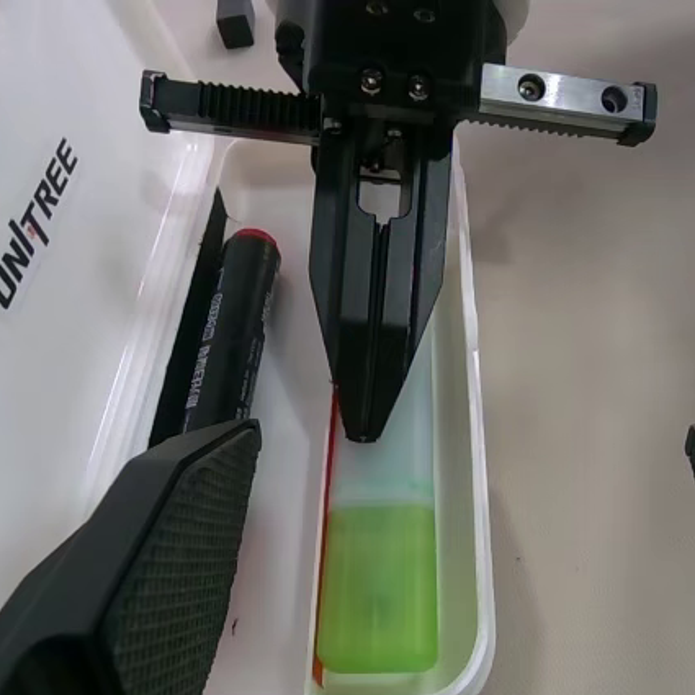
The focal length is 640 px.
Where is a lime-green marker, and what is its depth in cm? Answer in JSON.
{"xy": [376, 628], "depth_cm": 12.0}
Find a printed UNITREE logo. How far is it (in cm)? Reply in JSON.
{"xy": [31, 236], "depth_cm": 12.9}
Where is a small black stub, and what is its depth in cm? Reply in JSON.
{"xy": [242, 25], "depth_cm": 25.9}
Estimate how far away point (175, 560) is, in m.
0.07
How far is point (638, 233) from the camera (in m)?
0.19
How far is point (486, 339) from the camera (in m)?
0.17
